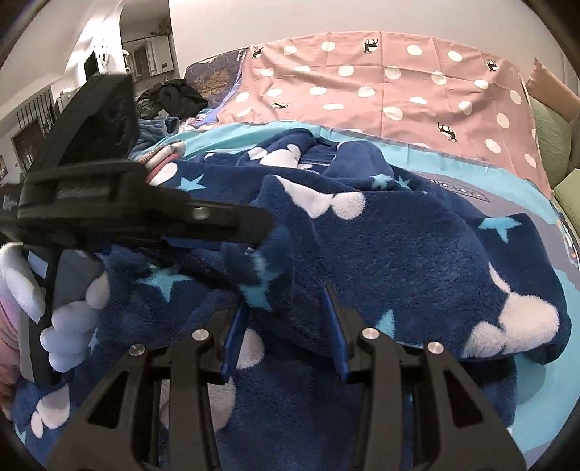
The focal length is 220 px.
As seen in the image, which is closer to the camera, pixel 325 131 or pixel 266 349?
pixel 266 349

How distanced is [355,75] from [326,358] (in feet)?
3.284

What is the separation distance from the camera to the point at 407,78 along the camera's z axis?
0.639 metres

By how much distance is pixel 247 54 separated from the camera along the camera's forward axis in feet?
3.023

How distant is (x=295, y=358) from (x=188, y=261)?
0.365ft

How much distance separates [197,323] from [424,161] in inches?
23.82

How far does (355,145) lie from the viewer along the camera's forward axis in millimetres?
275

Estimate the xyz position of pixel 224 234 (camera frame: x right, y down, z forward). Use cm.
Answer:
(-2.7, 0.0, 9.5)

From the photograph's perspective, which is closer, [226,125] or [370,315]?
[370,315]

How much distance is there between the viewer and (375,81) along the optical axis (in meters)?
0.699

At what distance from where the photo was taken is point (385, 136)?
54.6 cm

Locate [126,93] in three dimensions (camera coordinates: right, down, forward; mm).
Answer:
(-100, -88, 89)

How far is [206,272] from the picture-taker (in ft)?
0.523

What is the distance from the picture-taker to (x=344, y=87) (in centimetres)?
72.9

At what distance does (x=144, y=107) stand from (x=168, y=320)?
4.341 ft

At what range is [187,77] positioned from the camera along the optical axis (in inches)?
42.92

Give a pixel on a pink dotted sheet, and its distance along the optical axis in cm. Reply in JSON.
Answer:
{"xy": [380, 83], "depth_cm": 69.2}

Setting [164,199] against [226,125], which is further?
[226,125]

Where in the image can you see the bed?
(535, 395)
